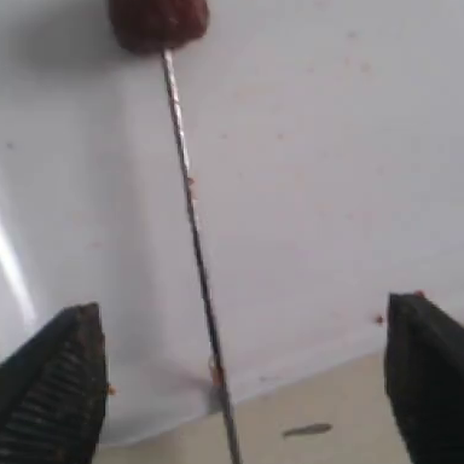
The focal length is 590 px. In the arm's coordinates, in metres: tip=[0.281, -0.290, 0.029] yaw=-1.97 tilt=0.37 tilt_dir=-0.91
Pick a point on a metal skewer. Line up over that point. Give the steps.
Metal skewer: pixel (221, 387)
Going straight down, the gripper lands at: (213, 298)
Gap right in the image ≈ 0.001 m
Gap up in the image ≈ -0.022 m
Image right, in the arm's axes = (cos(yaw), sin(yaw)) = (cos(-1.97), sin(-1.97)) = (-0.389, -0.921)
Image up, in the arm's axes = (-sin(yaw), cos(yaw)) = (0.921, -0.389)
Move = gap right · image right + gap up · image up = 0.001 · (-0.389, -0.921) + (-0.022) · (0.921, -0.389) = (-0.021, 0.008) m
New position = tip + move = (0.281, -0.290) + (-0.021, 0.008) = (0.260, -0.282) m
Length of the move = √((-0.021)² + 0.008²) = 0.022 m
Lined up before moving (within 0.02 m)? 0.022 ≥ 0.02, so no
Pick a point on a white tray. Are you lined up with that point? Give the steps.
White tray: pixel (401, 87)
Going straight down, the gripper lands at: (213, 298)
Gap right in the image ≈ 0.053 m
Gap up in the image ≈ 0.058 m
Image right, in the arm's axes = (cos(yaw), sin(yaw)) = (cos(-1.97), sin(-1.97)) = (-0.389, -0.921)
Image up, in the arm's axes = (-sin(yaw), cos(yaw)) = (0.921, -0.389)
Move = gap right · image right + gap up · image up = 0.053 · (-0.389, -0.921) + 0.058 · (0.921, -0.389) = (0.033, -0.071) m
New position = tip + move = (0.281, -0.290) + (0.033, -0.071) = (0.314, -0.361) m
Length of the move = √(0.033² + (-0.071)²) = 0.078 m
Lined up (within 0.02 m)? 0.078 ≥ 0.02, so no
